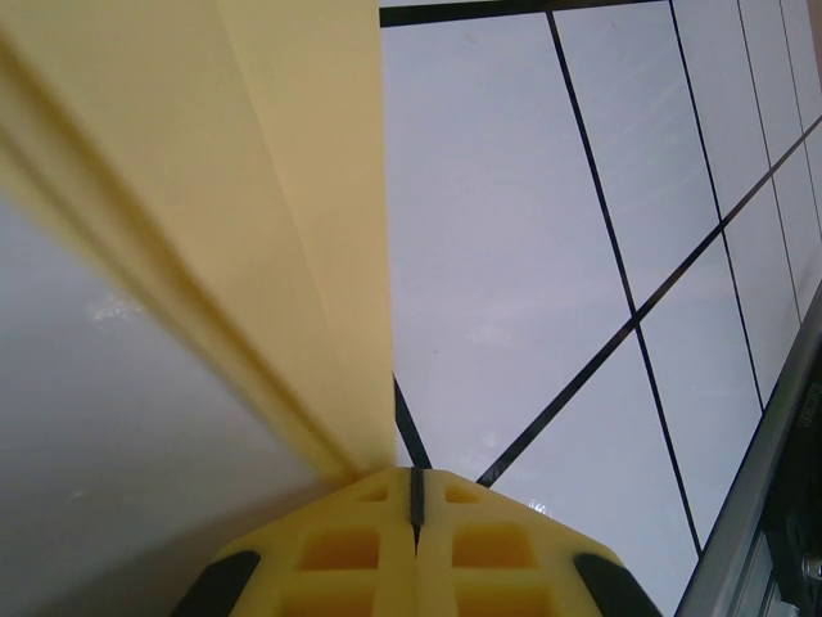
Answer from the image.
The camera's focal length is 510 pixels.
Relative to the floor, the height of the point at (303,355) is 0 millimetres.
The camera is 77 millimetres above the floor.
